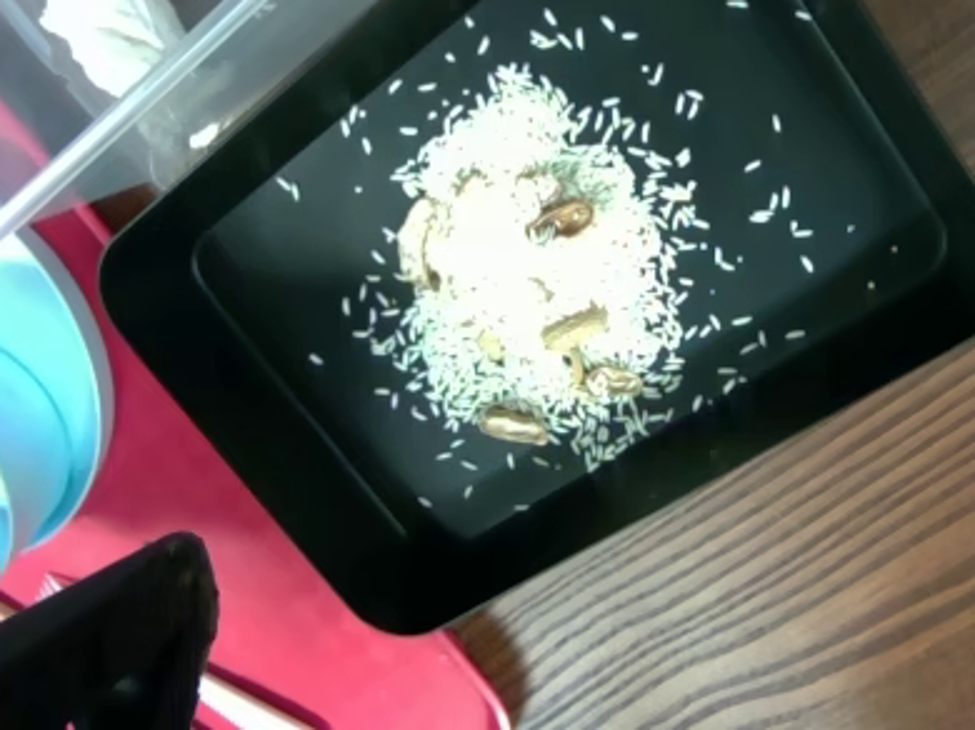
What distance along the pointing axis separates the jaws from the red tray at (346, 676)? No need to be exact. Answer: Around 19 cm forward.
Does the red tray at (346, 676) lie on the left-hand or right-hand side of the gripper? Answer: I'm going with left.
